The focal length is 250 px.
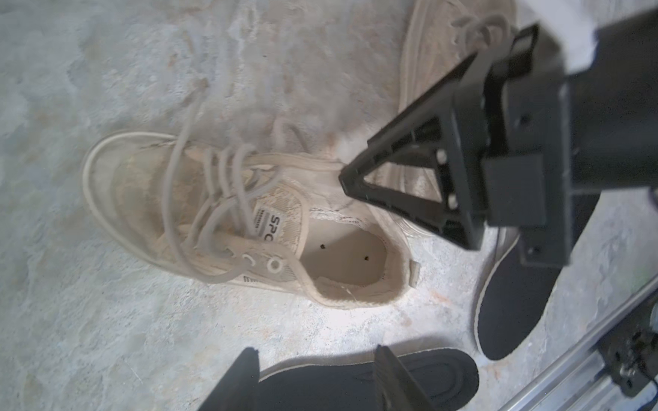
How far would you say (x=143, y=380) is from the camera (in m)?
0.191

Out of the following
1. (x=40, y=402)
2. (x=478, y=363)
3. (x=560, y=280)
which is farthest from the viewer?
(x=560, y=280)

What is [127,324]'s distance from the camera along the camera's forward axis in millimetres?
190

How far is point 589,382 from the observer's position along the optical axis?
0.982ft

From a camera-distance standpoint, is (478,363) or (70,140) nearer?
(70,140)

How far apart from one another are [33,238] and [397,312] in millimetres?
304

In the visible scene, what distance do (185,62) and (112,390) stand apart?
0.253m

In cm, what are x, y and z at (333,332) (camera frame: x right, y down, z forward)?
(0.4, 10.9, 22.8)

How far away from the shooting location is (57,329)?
17.8 centimetres

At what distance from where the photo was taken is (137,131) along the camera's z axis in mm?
196

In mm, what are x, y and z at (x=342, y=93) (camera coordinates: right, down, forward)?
(12, -98, 239)

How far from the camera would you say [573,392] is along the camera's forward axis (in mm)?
293

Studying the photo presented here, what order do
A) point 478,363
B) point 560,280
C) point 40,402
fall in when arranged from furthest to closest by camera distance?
1. point 560,280
2. point 478,363
3. point 40,402

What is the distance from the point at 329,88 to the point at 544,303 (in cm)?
31.2

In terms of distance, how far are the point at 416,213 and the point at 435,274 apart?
0.145m

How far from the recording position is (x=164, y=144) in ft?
0.645

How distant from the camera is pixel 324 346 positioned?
0.225 metres

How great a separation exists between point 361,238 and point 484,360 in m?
0.187

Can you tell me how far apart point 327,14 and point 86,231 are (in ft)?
0.881

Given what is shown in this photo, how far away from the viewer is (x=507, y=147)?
0.099 metres

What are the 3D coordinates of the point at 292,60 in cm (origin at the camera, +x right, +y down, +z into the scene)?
(-3.3, -12.3, 23.0)

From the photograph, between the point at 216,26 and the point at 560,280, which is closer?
the point at 216,26

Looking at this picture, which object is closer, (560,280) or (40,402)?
(40,402)
